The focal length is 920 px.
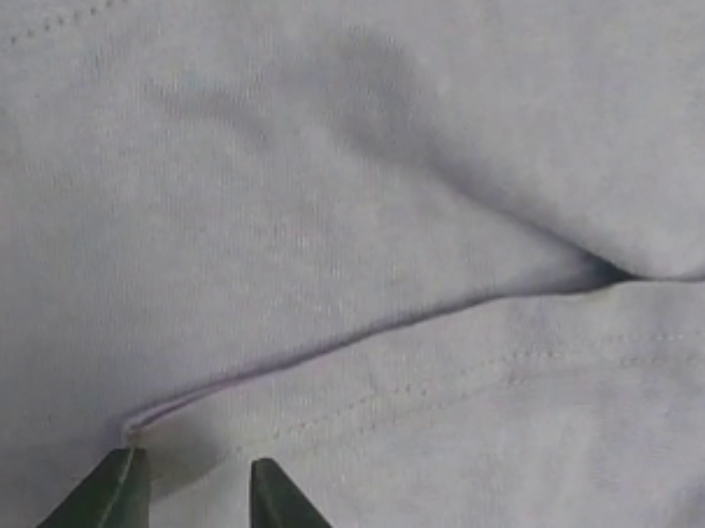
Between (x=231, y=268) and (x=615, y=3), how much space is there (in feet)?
0.285

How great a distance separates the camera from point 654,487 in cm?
23.3

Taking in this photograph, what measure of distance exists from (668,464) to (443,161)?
108mm

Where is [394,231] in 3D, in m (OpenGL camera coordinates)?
(0.007, 0.006, -0.169)

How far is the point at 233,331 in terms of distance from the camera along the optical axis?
15.6 cm

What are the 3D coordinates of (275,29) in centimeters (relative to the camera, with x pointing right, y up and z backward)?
(-1.2, 3.6, -14.3)

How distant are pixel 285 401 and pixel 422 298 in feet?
0.110

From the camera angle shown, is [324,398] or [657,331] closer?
[324,398]

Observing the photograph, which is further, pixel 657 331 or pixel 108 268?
pixel 657 331

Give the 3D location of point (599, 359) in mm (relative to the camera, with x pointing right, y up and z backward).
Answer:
(51, -21, -202)

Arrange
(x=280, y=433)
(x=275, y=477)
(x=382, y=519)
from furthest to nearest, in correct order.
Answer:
1. (x=382, y=519)
2. (x=280, y=433)
3. (x=275, y=477)

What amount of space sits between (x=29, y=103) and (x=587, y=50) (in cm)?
10.4

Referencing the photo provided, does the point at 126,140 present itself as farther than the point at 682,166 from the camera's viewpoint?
No

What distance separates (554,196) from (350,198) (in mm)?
47

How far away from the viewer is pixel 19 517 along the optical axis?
0.143 m

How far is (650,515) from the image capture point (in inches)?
9.33

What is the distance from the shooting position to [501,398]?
19.5 centimetres

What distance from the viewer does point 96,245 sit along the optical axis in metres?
0.138

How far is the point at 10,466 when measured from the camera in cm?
14.0

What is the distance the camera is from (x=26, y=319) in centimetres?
13.5

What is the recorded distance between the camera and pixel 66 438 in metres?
0.144

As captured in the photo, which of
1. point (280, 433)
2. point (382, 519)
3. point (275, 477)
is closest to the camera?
point (275, 477)

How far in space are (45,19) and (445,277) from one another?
89mm
